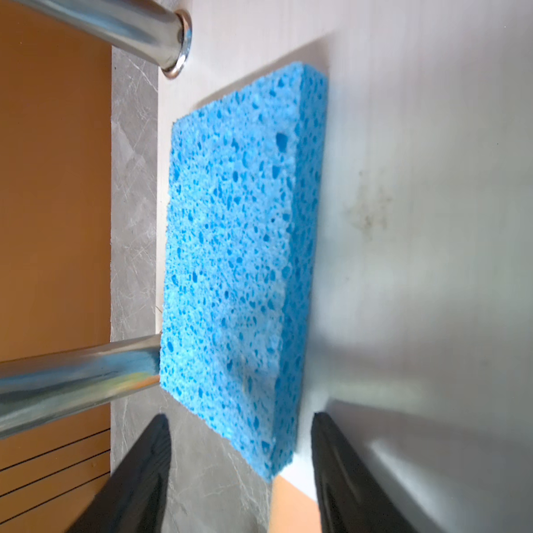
> How far forward along the tool axis does the blue sponge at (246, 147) sit relative to the gripper's fingertips? I need it in cm. Leave out the unit.
4.3
> Relative to the gripper's current aim, how far over and up or down is the blue sponge? I need it in cm.
right by 0.3, up by 7.3
